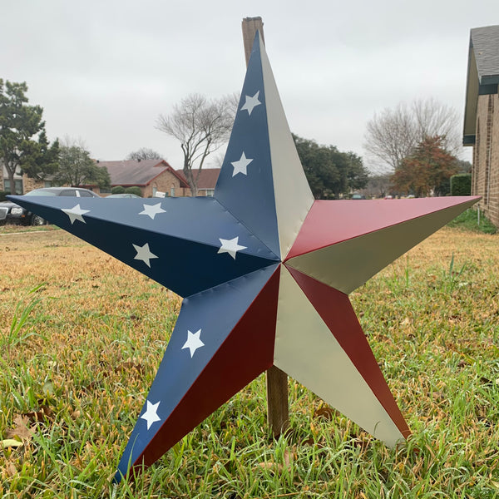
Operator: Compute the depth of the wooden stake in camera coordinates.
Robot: 38.9in
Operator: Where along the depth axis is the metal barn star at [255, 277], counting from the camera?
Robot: 35.2in
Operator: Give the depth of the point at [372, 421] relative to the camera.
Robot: 35.6in
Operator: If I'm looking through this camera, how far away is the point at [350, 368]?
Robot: 35.4in
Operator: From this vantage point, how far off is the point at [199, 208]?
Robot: 39.0in
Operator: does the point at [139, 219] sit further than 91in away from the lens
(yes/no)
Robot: No
